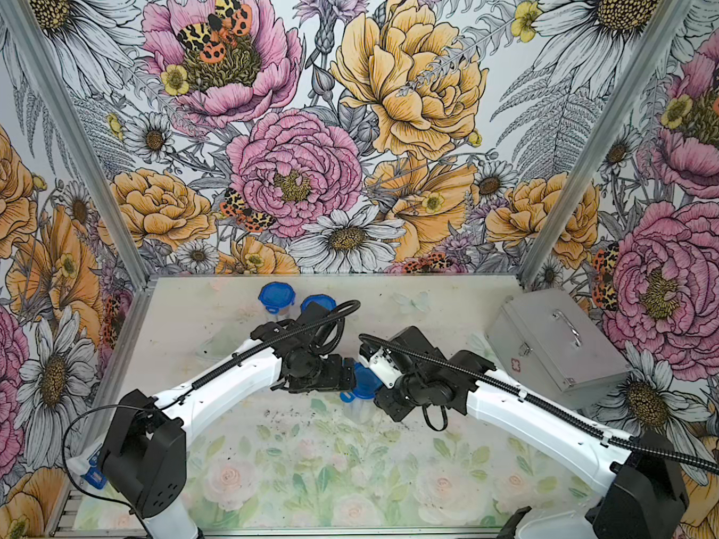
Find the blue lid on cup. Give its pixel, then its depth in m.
(275, 295), 1.009 m
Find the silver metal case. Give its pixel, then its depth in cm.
(546, 332), 91.4 cm
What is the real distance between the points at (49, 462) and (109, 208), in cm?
62.3
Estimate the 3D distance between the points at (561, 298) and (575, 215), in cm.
24.5
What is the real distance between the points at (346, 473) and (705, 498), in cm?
63.7
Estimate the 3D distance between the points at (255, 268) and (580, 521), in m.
1.00
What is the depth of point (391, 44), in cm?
81.1
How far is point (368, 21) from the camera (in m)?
0.78
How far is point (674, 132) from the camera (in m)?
0.76
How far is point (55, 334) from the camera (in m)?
0.87
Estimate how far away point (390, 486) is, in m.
0.85
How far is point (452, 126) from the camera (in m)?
0.93
